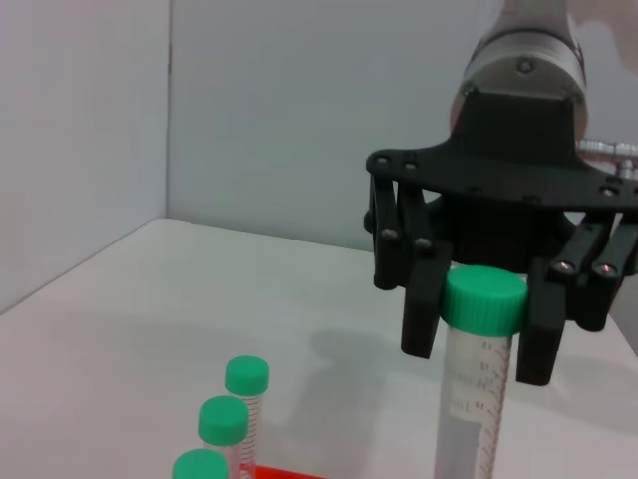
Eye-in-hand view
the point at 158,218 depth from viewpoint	853 millimeters
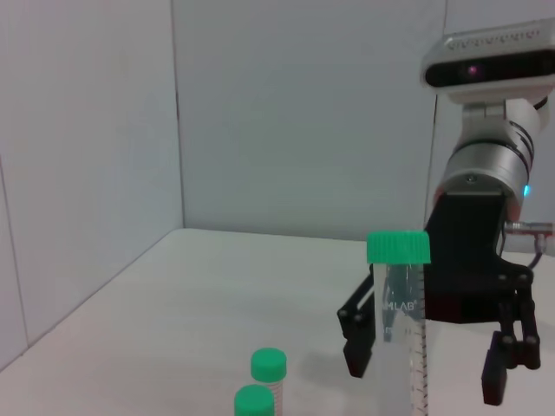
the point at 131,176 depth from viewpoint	708 millimeters
